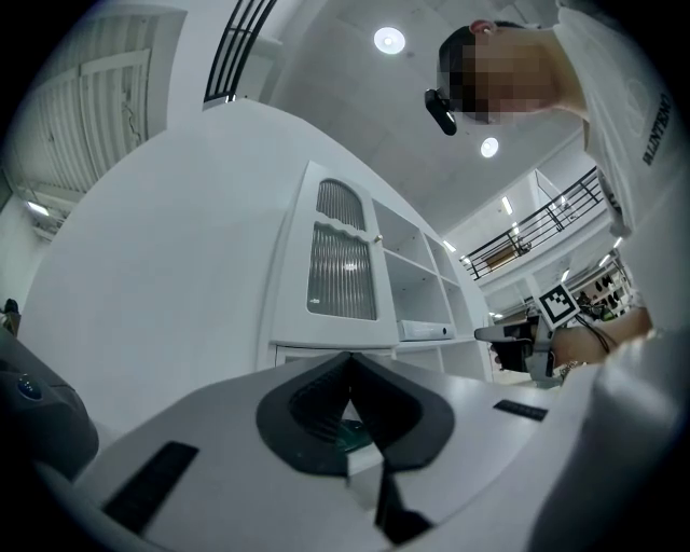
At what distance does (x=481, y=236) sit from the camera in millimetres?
5712

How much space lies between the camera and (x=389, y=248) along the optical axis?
102.6 cm

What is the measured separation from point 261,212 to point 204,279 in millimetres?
374

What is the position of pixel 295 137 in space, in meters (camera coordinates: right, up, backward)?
(-0.449, 1.222, -1.168)

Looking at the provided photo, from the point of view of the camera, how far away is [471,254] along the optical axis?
4266mm

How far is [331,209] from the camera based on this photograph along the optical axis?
0.48 meters

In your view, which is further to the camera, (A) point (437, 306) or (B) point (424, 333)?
(A) point (437, 306)

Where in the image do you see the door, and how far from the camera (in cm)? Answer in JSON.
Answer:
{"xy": [341, 260], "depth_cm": 41.3}

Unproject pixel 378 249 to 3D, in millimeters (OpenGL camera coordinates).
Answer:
(105, 80, -518)

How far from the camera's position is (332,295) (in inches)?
13.76

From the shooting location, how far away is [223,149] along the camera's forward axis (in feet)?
2.21

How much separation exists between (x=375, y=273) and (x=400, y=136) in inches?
192.89

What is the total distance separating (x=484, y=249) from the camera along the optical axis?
425.6cm

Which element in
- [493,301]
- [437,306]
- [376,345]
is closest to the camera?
[376,345]

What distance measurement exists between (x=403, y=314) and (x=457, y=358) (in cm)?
44.0

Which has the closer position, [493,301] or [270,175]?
[270,175]

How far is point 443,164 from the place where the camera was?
150.82 inches

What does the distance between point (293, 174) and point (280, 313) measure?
960 millimetres
